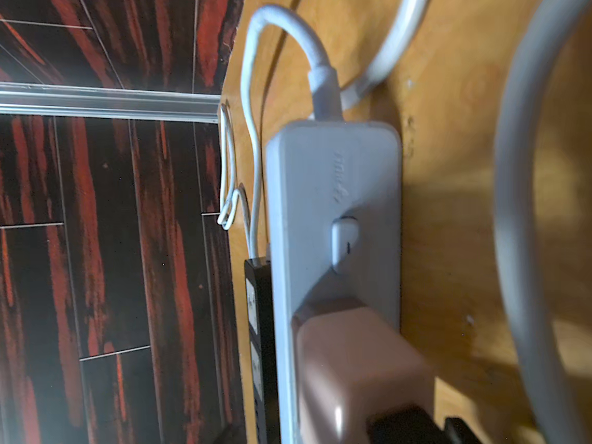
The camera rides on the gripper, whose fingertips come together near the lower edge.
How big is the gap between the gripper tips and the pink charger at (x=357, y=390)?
30 mm
